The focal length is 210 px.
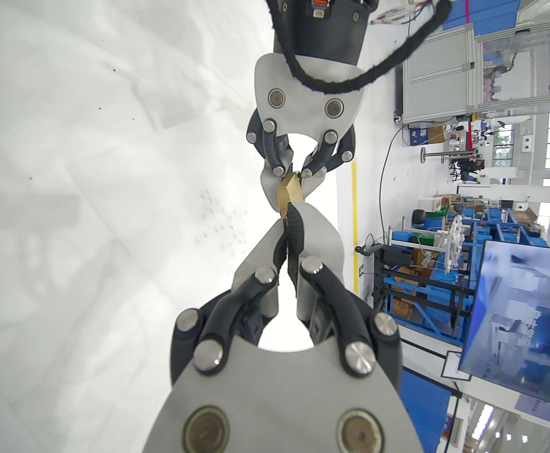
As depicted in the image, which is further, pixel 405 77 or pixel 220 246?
pixel 405 77

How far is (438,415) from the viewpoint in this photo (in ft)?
7.025

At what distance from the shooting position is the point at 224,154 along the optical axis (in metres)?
0.292

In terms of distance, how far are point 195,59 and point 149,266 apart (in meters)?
0.266

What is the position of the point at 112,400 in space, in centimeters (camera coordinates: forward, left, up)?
(22.1, 20.8, -22.3)

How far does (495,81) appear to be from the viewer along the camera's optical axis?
2075 millimetres

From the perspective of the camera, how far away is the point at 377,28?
218.0 cm

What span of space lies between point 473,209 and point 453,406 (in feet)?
16.870

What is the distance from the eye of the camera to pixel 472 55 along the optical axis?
2073 mm

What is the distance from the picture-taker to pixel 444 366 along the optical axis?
2.073 metres

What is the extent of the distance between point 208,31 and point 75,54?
0.527ft

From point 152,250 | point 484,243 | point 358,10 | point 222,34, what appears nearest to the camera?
point 358,10

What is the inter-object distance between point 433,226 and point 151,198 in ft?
15.655

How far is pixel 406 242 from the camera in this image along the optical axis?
2816 mm

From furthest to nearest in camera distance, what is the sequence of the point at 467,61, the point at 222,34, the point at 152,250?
1. the point at 467,61
2. the point at 222,34
3. the point at 152,250

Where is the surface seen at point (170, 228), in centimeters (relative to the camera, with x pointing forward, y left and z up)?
(25.1, 13.8, -1.2)

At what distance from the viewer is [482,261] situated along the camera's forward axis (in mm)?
1670

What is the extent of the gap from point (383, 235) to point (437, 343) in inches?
58.68

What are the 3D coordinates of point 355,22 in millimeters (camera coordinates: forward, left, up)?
(114, -44, 116)

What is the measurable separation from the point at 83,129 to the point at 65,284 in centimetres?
15.6

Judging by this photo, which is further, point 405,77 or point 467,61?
point 405,77

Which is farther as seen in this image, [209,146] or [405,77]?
[405,77]

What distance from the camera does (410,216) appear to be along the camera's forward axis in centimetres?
385.4
